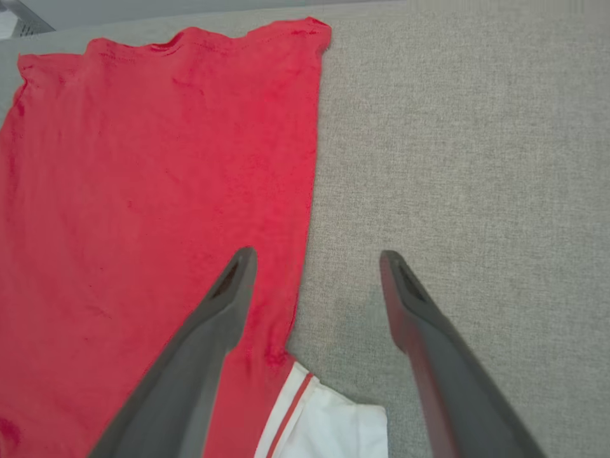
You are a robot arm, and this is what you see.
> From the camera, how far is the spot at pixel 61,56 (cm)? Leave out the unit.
31.9
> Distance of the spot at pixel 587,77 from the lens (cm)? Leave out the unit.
22.2
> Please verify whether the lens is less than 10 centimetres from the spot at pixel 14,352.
nope
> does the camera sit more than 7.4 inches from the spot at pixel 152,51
yep
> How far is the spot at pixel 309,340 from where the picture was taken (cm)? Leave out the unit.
20.7
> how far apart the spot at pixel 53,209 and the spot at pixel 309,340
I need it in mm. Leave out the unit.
247
